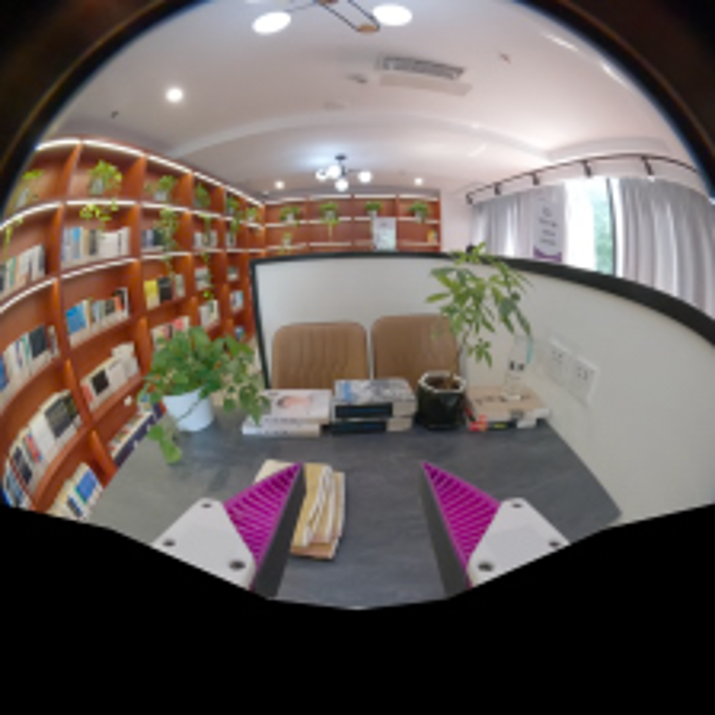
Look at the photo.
The surface at <193, 215> and the surface at <349, 502> sit about two hundred ninety-four centimetres from each other.
The distance from the camera to the surface at <521, 209> is two hundred eighty centimetres.
In this image, the surface at <193, 215> is behind the surface at <359, 314> by roughly forty-seven centimetres.
Of the surface at <375, 515> and the surface at <199, 320>, the one in front from the camera's view is the surface at <375, 515>.
From the lens, the surface at <349, 502> is about forty-nine centimetres away.
The camera sees the surface at <391, 384> at a depth of seventy-seven centimetres.
